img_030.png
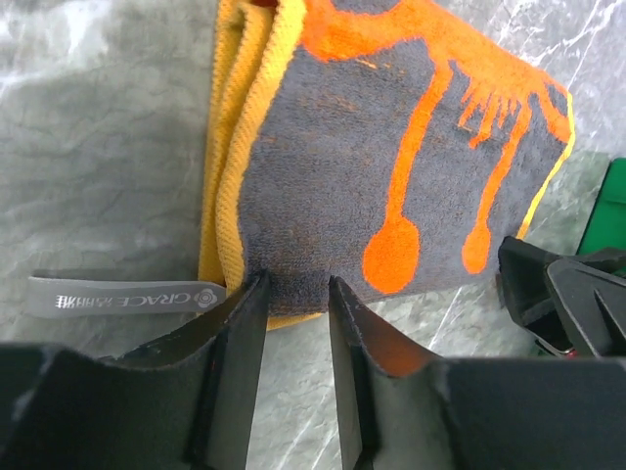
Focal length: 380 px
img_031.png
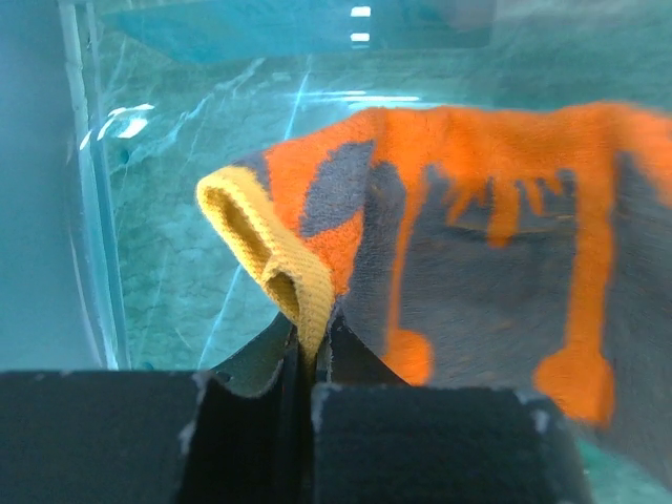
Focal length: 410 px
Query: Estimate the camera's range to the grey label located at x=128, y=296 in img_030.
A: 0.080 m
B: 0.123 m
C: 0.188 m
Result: B: 0.123 m
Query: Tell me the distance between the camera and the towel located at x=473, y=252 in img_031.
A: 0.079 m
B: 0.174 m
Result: B: 0.174 m
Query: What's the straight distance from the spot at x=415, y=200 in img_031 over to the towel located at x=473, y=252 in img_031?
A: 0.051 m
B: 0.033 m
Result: B: 0.033 m
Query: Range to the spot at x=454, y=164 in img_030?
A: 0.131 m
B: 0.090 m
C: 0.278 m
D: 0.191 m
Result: D: 0.191 m
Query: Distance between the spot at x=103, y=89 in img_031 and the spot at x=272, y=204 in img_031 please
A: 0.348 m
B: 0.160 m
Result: B: 0.160 m
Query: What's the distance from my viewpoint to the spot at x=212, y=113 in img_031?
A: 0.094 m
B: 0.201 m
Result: B: 0.201 m
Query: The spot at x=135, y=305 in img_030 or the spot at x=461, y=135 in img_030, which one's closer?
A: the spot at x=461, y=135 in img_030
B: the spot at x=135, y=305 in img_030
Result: B: the spot at x=135, y=305 in img_030
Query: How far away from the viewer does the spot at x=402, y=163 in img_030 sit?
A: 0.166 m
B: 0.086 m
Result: A: 0.166 m
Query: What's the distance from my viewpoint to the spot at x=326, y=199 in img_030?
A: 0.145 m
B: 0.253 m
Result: A: 0.145 m
